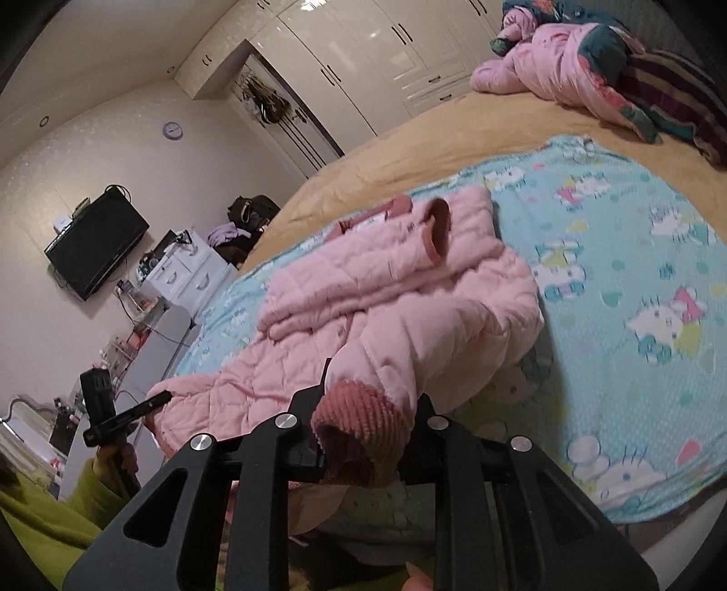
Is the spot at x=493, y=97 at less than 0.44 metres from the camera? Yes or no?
no
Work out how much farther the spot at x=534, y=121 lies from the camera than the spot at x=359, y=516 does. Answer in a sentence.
The spot at x=534, y=121 is 0.36 metres farther back.
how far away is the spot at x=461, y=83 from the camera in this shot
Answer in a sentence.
The camera is 1.87 metres from the spot at x=461, y=83.
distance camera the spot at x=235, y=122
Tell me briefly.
About 2.76 metres.
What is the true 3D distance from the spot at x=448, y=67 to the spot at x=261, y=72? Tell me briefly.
1.99 metres or so.
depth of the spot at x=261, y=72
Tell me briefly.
Roughly 2.18 metres from the viewpoint.
